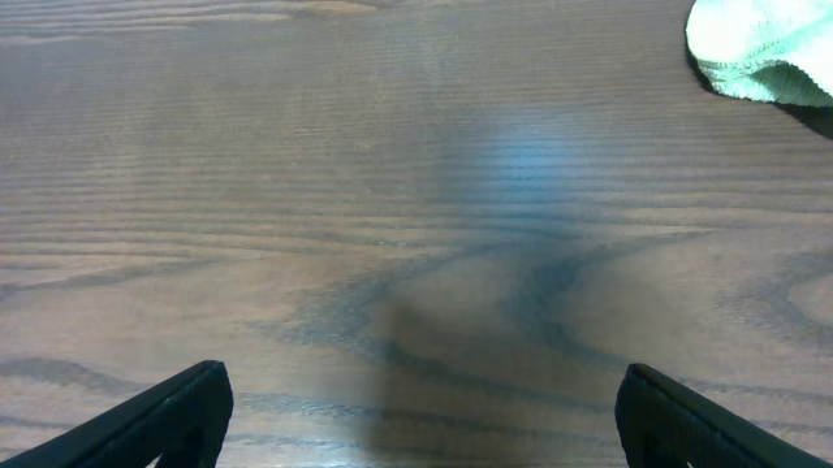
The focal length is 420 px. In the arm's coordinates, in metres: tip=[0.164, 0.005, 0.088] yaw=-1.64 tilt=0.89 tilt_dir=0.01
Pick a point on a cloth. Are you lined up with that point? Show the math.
Cloth: at (759, 39)
Spot straight below the gripper: (436, 405)
Error right in the picture: about 0.184 m
Error up in the picture: about 0.191 m
Picture right, in the arm's axes = (cos(yaw), sin(yaw)) = (cos(-1.64), sin(-1.64)) = (-0.069, -0.998)
Picture up, in the arm's axes = (-sin(yaw), cos(yaw)) = (0.998, -0.069)
Move = error right * picture right + error up * picture up = 0.184 * (-0.069, -0.998) + 0.191 * (0.998, -0.069) = (0.178, -0.197) m
New position = tip + move = (0.164, 0.005) + (0.178, -0.197) = (0.342, -0.192) m
Distance to move = sqrt(0.178^2 + (-0.197)^2) = 0.266 m
Lined up (within 0.02 m)? 0.266 >= 0.02, so no
